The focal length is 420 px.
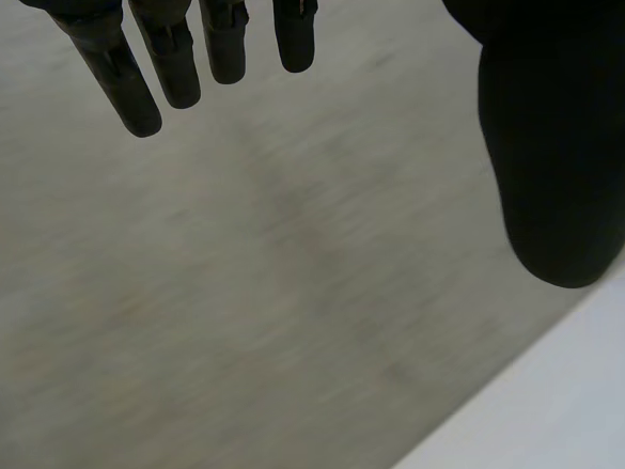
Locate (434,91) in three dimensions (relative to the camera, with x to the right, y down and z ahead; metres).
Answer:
(0.230, -0.271, 0.788)

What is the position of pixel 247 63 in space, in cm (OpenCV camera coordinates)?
(-10.8, -28.4, 69.0)

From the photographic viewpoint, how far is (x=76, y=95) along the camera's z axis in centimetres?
61.3

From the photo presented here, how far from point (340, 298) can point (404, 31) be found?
1.716ft

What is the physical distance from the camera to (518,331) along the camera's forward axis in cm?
74.1

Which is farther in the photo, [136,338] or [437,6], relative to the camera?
[437,6]

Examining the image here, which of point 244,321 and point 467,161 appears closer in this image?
point 244,321

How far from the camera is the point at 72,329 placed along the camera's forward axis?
0.556 metres

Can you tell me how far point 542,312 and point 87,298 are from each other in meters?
0.752

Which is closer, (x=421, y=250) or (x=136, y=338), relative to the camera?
(x=136, y=338)

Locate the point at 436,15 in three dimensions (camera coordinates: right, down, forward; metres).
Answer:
(0.246, -0.435, 0.824)

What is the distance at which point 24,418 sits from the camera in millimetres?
524

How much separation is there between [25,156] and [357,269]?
1.689 feet

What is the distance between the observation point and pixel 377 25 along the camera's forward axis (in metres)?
0.781

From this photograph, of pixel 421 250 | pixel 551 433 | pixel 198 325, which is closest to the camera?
pixel 551 433

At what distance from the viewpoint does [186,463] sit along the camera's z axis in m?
0.564

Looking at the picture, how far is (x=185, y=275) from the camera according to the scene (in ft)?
1.995

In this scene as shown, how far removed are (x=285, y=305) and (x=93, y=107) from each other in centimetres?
41.3

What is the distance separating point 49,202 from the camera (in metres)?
0.577

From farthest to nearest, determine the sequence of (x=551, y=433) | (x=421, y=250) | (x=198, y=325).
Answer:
(x=421, y=250)
(x=198, y=325)
(x=551, y=433)

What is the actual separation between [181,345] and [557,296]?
66.6 centimetres

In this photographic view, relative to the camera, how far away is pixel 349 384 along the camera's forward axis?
2.113ft

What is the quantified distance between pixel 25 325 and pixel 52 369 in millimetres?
68
